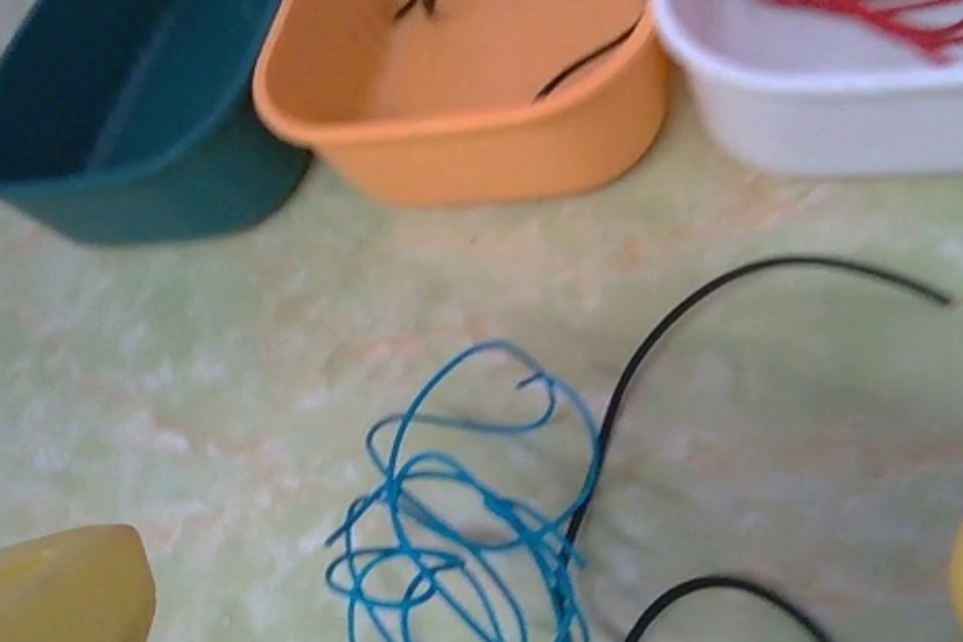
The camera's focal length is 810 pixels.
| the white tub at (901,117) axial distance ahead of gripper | 16 centimeters. |
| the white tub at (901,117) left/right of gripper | Right. |
